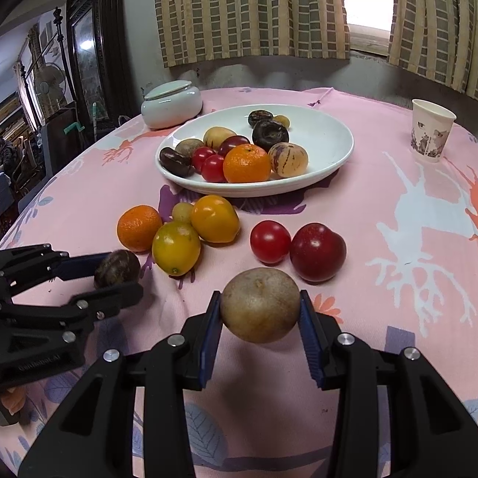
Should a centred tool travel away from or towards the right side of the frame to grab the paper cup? towards
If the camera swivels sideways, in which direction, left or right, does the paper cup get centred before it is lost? right
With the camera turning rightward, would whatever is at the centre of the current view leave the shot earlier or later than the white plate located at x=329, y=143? earlier
